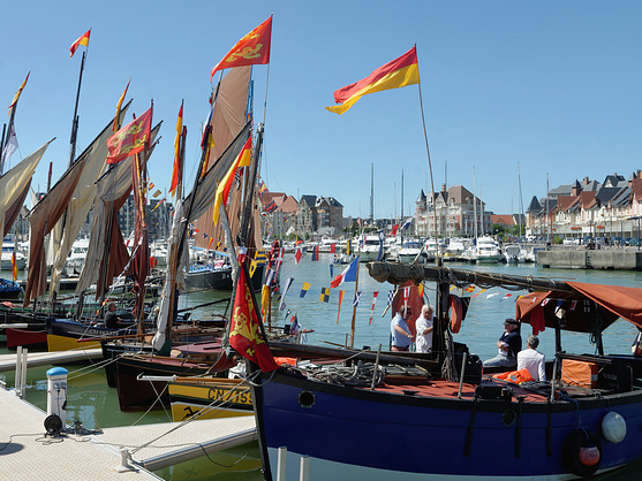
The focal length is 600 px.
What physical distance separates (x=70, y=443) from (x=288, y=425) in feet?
12.9

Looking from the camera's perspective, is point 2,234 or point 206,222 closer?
point 2,234

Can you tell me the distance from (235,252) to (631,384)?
7958 millimetres

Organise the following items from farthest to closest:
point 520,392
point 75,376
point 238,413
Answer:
point 75,376, point 238,413, point 520,392

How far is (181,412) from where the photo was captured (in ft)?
41.8

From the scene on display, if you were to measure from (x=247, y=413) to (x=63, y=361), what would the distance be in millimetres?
9140

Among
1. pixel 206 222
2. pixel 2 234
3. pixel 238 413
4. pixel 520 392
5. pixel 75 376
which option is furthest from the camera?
pixel 206 222

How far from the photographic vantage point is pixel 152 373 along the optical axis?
15.0m

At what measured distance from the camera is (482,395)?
30.3 feet

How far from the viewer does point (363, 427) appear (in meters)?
8.88

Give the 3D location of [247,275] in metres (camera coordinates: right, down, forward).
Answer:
(-1.05, 0.50, 8.62)

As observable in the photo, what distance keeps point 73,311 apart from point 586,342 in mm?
24072

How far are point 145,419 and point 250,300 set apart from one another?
812cm

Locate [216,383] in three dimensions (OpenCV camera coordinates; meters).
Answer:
(-2.19, 2.99, 12.63)

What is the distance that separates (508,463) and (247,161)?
6.37 metres

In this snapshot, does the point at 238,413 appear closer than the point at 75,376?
Yes

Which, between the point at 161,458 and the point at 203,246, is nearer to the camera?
the point at 161,458

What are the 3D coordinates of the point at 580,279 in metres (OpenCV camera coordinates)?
(25.13, 3.74, 58.06)

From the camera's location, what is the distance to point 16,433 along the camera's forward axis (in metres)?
10.6

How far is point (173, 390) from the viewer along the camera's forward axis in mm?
12655

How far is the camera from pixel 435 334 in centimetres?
1149

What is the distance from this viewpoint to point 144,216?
2084 cm

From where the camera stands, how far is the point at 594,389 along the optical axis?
11458mm
